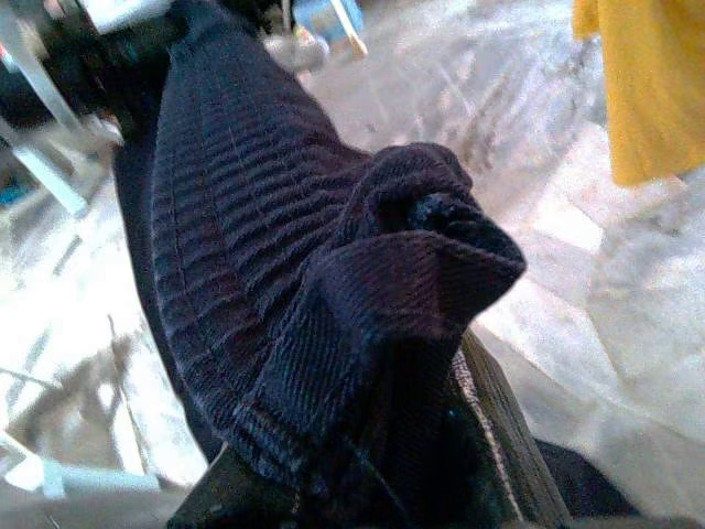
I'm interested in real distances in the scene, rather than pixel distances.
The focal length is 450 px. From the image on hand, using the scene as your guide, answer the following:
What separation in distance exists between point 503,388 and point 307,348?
31 mm

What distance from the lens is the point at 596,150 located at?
3.531ft

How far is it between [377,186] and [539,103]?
137.1 centimetres

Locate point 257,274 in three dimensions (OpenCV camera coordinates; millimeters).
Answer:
(-20, 3, 90)

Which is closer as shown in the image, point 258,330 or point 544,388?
point 258,330

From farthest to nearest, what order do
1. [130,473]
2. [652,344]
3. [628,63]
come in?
[130,473]
[652,344]
[628,63]

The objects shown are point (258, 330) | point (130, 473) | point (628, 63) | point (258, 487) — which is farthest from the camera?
point (130, 473)

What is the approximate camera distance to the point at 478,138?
4.122 ft

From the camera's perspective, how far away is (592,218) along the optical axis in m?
0.967

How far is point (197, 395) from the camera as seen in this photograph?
0.251 ft

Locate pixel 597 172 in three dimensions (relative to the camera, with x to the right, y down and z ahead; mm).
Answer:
(566, -207, 1034)

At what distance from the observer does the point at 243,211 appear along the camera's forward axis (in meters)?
0.103

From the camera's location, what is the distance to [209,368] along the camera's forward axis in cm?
7.9

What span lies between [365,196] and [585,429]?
82.9cm

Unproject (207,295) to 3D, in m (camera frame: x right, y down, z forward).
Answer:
(-0.030, 0.007, 0.089)

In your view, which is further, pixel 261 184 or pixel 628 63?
pixel 628 63

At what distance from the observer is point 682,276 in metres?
0.828

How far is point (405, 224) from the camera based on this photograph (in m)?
0.064

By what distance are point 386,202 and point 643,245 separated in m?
1.005

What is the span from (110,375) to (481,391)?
1419 millimetres

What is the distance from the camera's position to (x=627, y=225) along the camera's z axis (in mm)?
927

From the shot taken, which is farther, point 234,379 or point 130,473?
point 130,473

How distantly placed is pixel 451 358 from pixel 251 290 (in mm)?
44
